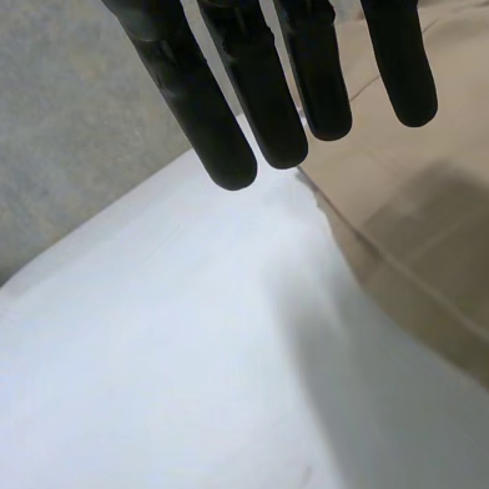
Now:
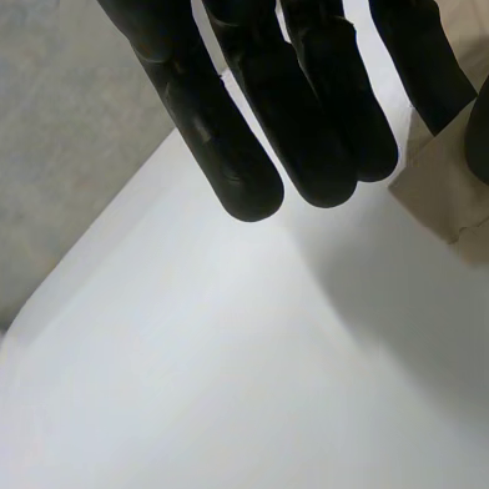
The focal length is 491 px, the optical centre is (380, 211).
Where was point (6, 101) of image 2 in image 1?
[63, 99]
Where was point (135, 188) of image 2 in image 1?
[144, 190]
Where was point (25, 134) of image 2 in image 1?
[69, 127]
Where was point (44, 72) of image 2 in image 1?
[99, 84]
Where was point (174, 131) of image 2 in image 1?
[188, 151]
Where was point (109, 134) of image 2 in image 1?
[135, 142]
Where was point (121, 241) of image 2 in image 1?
[122, 228]
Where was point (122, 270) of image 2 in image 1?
[117, 249]
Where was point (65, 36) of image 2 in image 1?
[123, 60]
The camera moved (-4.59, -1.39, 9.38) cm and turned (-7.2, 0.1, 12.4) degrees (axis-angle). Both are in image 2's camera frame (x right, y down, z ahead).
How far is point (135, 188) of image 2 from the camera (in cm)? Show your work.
Same point in image 1: (144, 190)
Lens distortion: small
With the camera's turn undone = (144, 190) rotated by (7.2, -0.1, -12.4) degrees = (136, 180)
Shift in y = 180 - 188 = -8 px, too small to triangulate
Estimated depth ≈ 49.4 cm
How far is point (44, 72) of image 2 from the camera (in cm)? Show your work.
Same point in image 1: (99, 84)
Lens distortion: small
With the camera's turn undone = (99, 84) rotated by (7.2, -0.1, -12.4) degrees = (60, 83)
Shift in x = 60 - 44 = 16 px
Pixels from centre = 60 - 380 = -320 px
Depth = (focal length * move right - pixels from centre * move ahead) / shift = (491 * (-4.59) - (-320) * 9.38) / 16 = (-2253.69 - (-3001.6)) / 16 = 747.91 / 16 = 46.7 cm
